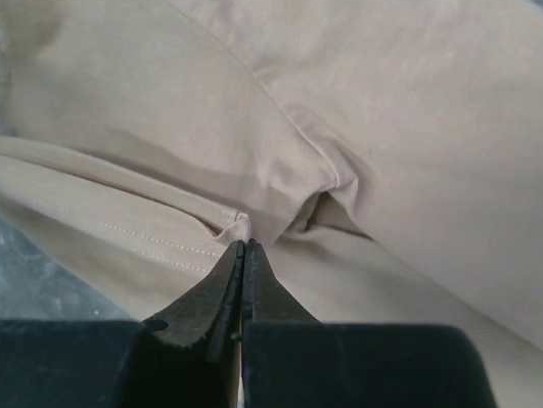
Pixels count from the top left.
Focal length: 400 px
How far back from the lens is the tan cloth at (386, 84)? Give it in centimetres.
It's roughly 16 cm from the lens.
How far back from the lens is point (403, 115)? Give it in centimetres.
It's roughly 16 cm from the lens.
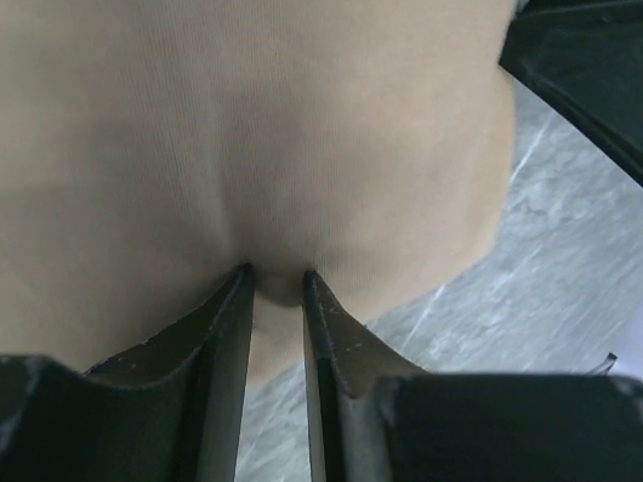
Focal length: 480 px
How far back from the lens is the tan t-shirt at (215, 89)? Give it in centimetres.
It's roughly 10 cm from the lens.
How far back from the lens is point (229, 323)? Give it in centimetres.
It's roughly 11 cm from the lens.
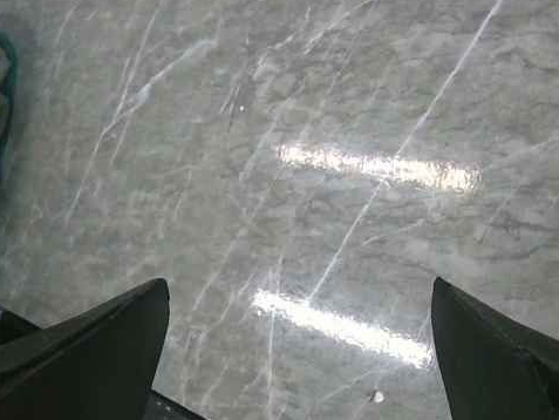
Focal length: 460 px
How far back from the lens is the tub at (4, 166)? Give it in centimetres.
It's roughly 58 cm from the lens.
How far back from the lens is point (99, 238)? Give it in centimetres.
It's roughly 47 cm from the lens.
